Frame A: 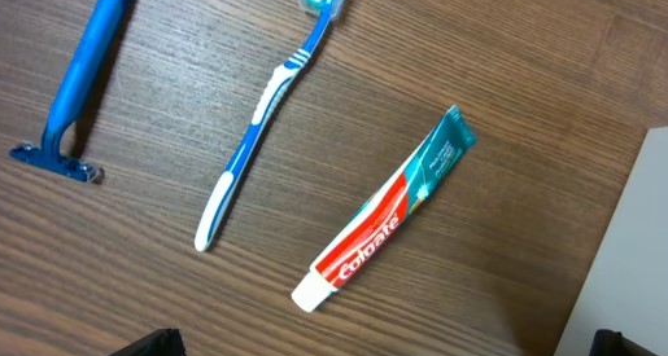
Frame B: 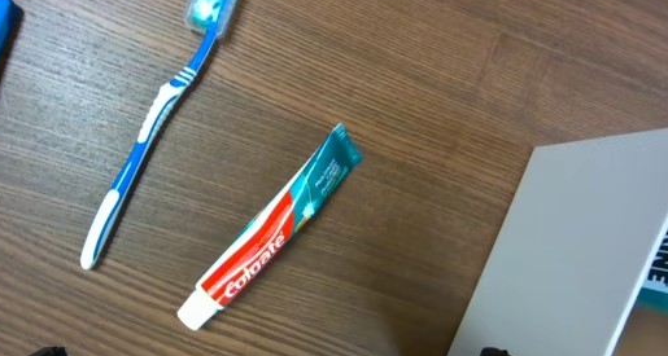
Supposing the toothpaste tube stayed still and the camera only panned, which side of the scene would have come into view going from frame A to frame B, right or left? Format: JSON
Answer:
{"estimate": "right"}
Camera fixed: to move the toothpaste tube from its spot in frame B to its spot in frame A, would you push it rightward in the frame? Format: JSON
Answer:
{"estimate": "yes"}
